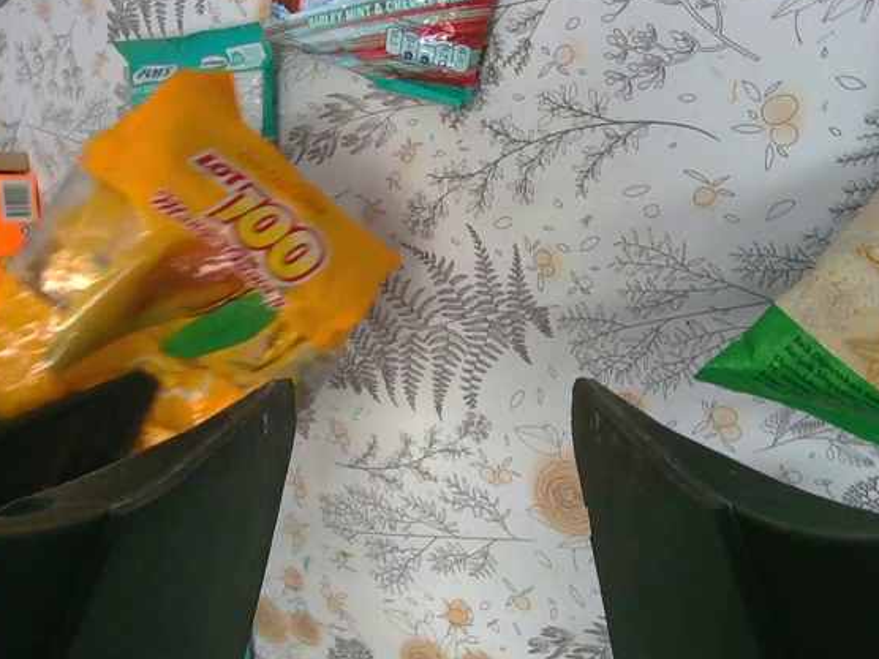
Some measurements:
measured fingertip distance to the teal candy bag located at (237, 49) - 300 millimetres
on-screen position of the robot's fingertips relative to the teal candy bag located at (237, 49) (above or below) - below
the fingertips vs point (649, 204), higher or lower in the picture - lower
